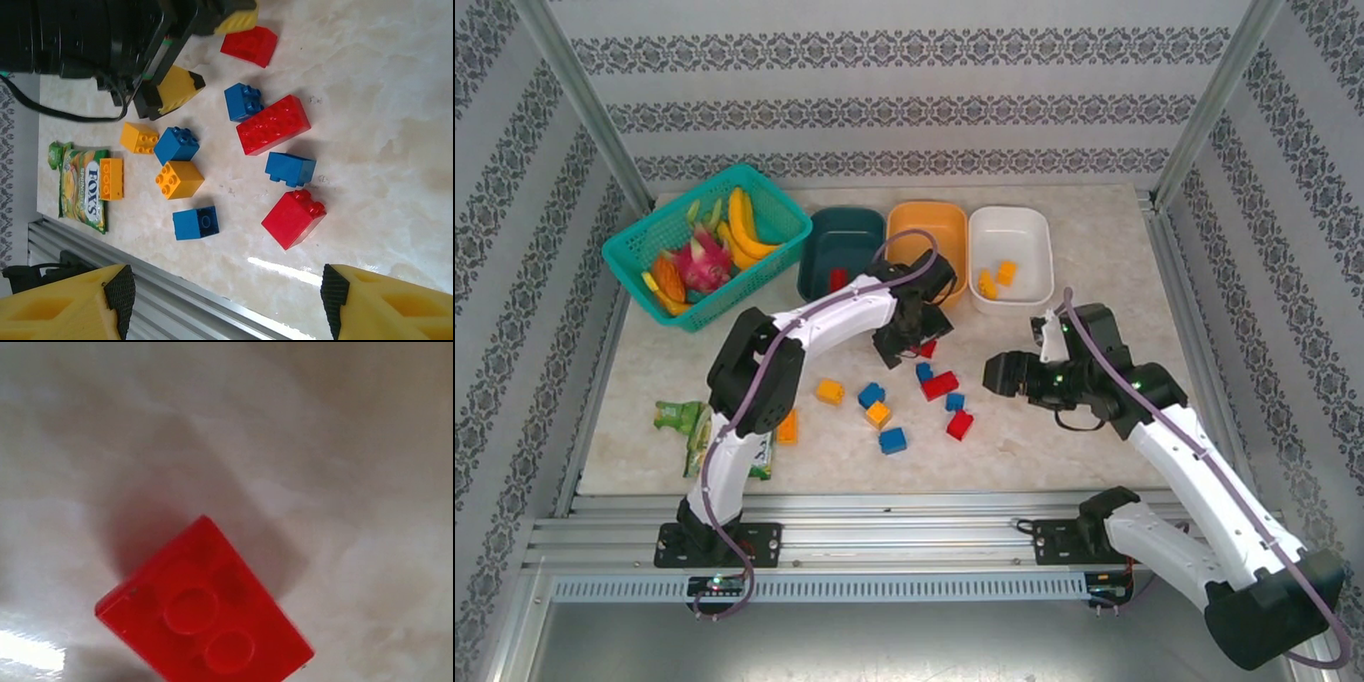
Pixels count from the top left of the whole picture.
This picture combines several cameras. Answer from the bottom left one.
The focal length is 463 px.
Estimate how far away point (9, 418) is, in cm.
10.1
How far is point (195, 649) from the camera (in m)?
0.108
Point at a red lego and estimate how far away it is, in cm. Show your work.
Position in the image: (203, 620)
Opposite edges: (153, 669), (260, 584)
Span in pixels = √((260 − 153)² + (669 − 584)²) = 137 px
Physical span ≈ 3.2 cm
Distance from the camera = focal length × physical span / span in pixels = 463 × 3.2 / 137 = 10.8 cm
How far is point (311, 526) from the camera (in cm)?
12.8
